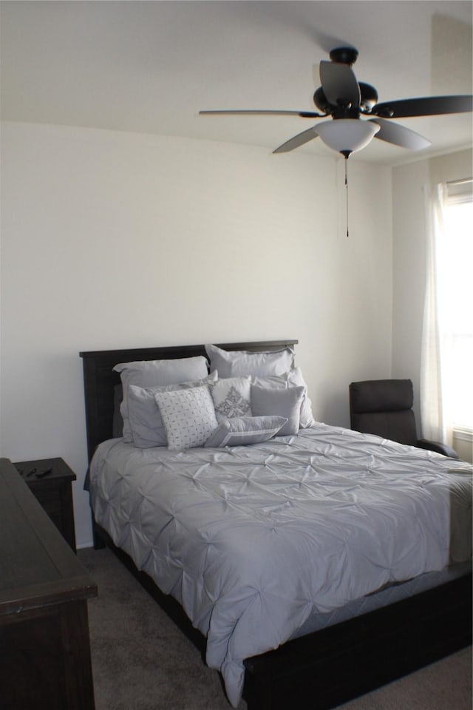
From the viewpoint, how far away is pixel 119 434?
138 inches

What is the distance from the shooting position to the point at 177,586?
2.23 meters

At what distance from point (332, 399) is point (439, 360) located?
3354 mm

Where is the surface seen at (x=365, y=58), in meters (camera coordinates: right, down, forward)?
(0.58, -1.33, 2.57)

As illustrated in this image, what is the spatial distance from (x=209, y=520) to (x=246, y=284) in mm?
2284

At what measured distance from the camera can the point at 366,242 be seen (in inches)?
183

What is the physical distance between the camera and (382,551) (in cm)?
208

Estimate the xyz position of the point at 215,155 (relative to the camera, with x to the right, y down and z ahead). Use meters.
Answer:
(-0.15, -1.37, 3.95)

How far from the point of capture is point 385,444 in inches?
127

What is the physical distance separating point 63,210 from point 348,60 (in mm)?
1870

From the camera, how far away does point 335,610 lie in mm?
2031

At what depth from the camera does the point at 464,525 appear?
652 mm

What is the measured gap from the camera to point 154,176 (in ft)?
12.3

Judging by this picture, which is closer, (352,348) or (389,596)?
(389,596)

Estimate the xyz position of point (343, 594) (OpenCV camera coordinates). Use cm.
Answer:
(36, 82, 195)

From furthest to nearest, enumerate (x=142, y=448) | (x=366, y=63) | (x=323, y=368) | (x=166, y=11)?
(x=323, y=368), (x=142, y=448), (x=366, y=63), (x=166, y=11)

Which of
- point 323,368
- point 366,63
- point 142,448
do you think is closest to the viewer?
point 366,63

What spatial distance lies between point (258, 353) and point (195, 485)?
59.6 inches

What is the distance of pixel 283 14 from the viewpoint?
86.0 inches

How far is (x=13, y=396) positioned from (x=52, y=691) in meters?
2.41

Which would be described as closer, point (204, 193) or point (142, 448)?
point (142, 448)

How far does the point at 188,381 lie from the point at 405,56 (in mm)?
2086
